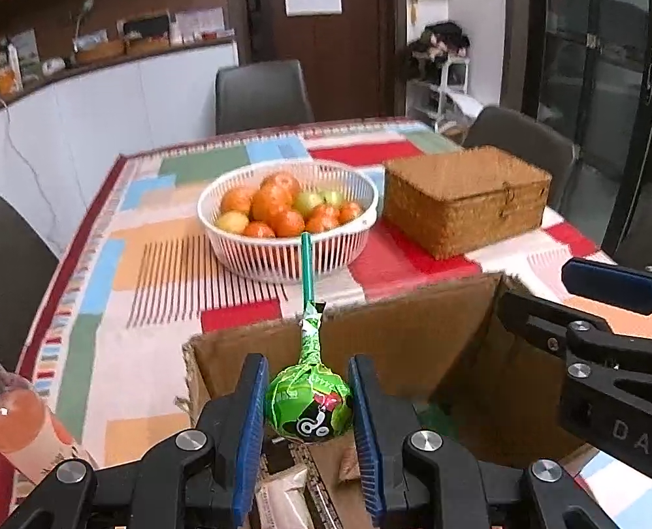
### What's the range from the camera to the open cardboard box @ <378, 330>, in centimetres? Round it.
27 cm

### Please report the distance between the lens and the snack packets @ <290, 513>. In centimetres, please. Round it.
23 cm

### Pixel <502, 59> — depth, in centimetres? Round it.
165 cm

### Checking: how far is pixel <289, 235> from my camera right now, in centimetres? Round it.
49 cm

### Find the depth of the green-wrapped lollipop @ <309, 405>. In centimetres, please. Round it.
10 cm

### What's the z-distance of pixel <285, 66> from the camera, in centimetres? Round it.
153 cm

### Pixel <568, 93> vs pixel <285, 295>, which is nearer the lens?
pixel <285, 295>

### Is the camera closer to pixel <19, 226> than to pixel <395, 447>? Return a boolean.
false

